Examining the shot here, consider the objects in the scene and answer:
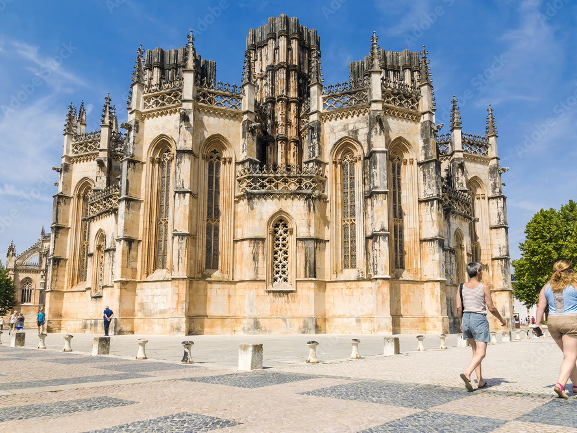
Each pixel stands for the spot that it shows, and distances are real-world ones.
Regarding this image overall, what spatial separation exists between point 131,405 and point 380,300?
2082 cm

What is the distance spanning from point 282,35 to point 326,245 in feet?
55.7

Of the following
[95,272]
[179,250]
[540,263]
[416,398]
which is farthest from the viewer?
[540,263]

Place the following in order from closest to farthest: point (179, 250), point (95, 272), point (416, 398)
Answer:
point (416, 398)
point (179, 250)
point (95, 272)

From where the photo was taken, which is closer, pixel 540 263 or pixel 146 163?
pixel 146 163

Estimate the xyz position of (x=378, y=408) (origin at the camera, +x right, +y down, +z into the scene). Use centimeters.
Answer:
(119, 252, 647)

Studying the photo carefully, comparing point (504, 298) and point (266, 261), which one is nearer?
point (266, 261)

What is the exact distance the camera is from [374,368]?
1111 cm

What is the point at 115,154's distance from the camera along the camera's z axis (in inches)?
1456

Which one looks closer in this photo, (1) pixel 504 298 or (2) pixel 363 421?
(2) pixel 363 421

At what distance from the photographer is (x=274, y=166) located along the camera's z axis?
32.7 m

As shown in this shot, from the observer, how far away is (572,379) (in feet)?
24.3

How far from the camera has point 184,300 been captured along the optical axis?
2648 centimetres

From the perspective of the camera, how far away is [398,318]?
1067 inches

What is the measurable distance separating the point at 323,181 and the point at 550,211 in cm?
2484

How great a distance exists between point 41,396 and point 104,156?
1207 inches

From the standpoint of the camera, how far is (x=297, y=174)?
93.2 feet

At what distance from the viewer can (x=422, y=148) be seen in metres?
29.9

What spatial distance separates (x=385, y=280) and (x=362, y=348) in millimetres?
9157

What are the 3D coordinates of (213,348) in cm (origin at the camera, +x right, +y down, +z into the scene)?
(-264, 468, 1743)

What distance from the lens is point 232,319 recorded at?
27727 millimetres

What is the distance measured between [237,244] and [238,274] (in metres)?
1.76

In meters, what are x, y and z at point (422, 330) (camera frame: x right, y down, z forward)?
(7.54, 6.37, 27.56)
